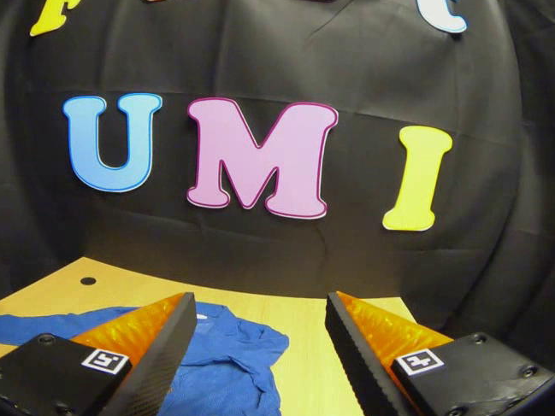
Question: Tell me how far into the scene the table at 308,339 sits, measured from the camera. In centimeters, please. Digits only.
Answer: 63.5

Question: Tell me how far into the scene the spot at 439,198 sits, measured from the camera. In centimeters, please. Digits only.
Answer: 68.4

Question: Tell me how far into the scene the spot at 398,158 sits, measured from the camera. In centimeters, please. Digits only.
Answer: 65.2

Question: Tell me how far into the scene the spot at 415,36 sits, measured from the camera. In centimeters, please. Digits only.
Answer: 55.1

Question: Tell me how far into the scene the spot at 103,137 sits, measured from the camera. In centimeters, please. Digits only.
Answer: 64.5

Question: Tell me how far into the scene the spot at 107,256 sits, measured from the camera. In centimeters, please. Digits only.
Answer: 81.4

